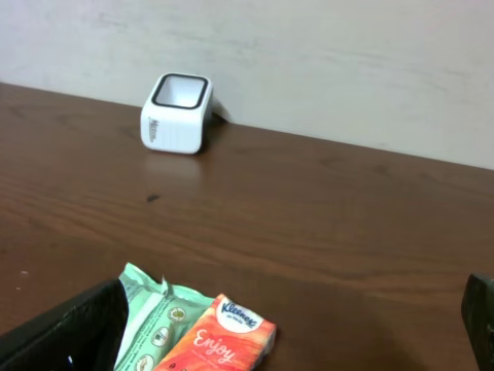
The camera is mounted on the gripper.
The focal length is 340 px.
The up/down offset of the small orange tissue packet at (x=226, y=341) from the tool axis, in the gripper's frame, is 11.3 cm down.
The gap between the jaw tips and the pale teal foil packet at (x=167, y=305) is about 17.6 cm.
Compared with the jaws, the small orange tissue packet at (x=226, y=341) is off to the left.
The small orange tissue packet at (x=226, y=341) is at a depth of 21.8 cm.
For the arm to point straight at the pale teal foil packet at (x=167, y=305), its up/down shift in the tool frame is 10.7 cm down.
